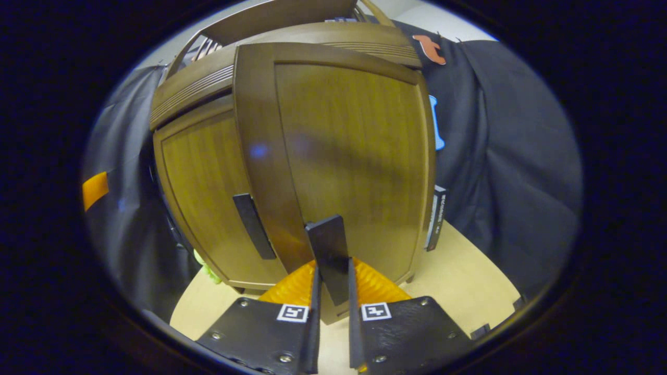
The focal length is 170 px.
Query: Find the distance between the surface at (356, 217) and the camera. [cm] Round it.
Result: 15 centimeters
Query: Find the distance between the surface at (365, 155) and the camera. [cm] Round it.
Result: 14 centimeters
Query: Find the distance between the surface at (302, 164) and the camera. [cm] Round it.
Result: 12 centimeters
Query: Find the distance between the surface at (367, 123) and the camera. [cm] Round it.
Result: 13 centimeters
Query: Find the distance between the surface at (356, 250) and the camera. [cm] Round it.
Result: 17 centimeters
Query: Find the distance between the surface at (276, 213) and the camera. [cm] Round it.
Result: 11 centimeters
